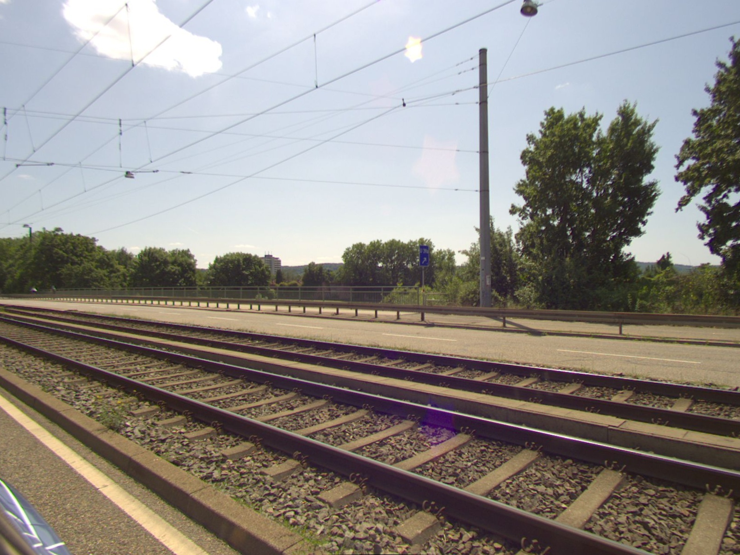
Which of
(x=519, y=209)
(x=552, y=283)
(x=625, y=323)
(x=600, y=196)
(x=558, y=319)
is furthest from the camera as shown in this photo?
(x=519, y=209)

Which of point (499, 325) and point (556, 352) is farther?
point (499, 325)

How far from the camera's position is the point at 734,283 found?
18.4 metres

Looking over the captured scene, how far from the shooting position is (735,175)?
17318mm

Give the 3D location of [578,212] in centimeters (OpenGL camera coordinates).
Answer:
(1135, 345, -2470)

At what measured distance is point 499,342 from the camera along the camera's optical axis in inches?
526

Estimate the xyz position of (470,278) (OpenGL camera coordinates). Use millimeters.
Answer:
(6071, -77, -27611)

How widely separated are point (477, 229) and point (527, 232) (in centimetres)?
300

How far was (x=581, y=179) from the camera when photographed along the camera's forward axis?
72.8 ft

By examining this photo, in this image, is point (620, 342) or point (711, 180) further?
point (711, 180)

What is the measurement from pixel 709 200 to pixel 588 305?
5803 mm

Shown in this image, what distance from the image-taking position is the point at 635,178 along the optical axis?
22.0m

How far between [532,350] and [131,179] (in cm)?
2879

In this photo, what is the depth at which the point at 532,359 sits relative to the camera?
10.0 metres

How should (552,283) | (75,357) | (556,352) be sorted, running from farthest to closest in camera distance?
(552,283), (556,352), (75,357)

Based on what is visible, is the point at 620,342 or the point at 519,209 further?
the point at 519,209

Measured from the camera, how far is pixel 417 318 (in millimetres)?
21495

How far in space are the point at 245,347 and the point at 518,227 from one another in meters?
19.1

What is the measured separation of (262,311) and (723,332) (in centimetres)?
2299

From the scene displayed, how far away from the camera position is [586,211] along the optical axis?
71.0ft

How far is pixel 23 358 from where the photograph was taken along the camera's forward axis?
974 cm

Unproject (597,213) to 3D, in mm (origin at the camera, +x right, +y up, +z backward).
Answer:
(10866, 2958, -21632)

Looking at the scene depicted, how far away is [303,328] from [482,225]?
9.83m
